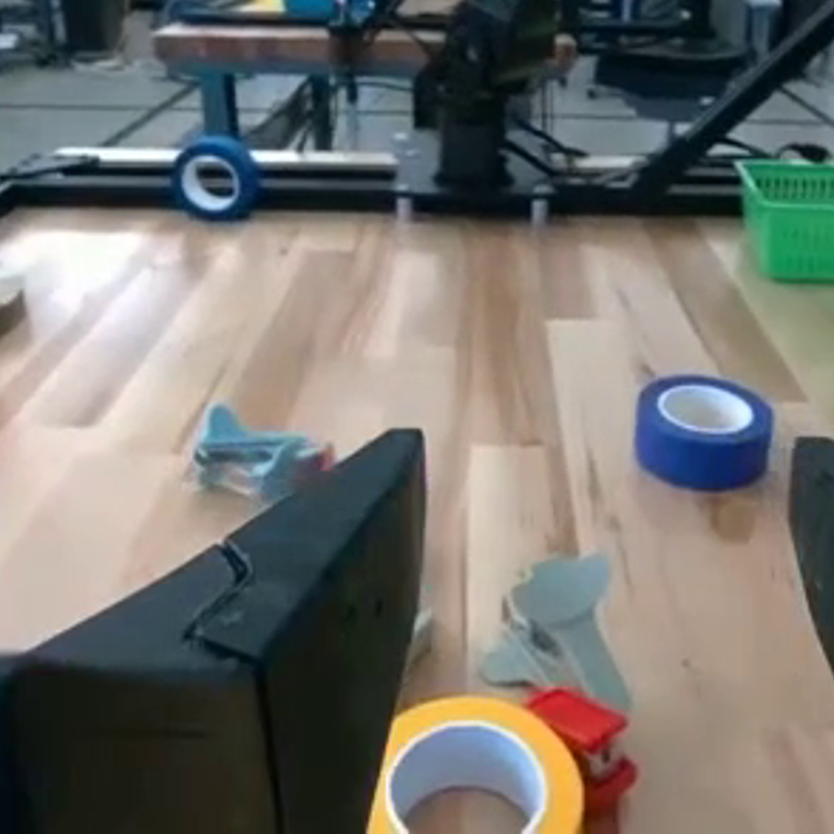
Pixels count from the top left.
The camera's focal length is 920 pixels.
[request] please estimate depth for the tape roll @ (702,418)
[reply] 42.6 centimeters
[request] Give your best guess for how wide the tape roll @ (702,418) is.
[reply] 6.0 centimeters
